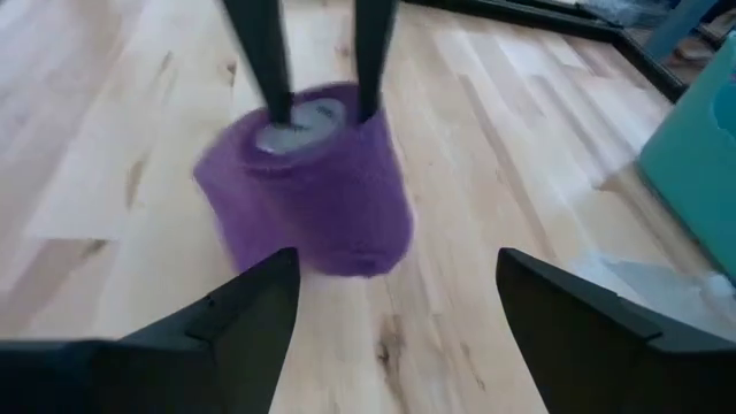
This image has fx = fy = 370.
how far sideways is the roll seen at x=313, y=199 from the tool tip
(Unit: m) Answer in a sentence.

The side-to-side move that centers the gripper on the roll seen at x=313, y=199 is 0.026 metres to the left.

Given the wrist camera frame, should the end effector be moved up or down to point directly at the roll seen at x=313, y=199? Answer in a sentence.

The gripper, to aim squarely at the roll seen at x=313, y=199, must move in the image up.

